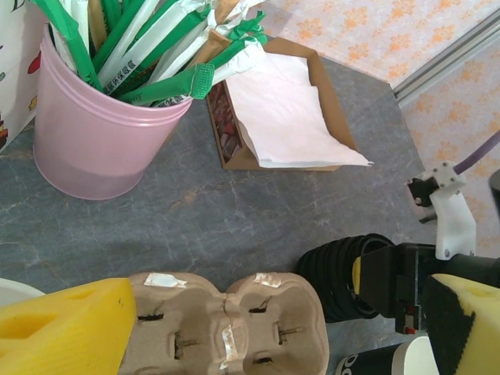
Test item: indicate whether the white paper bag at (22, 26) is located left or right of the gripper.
Left
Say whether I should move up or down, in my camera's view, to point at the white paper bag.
Up
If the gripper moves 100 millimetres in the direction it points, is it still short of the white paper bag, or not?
Yes
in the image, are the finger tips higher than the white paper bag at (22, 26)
No
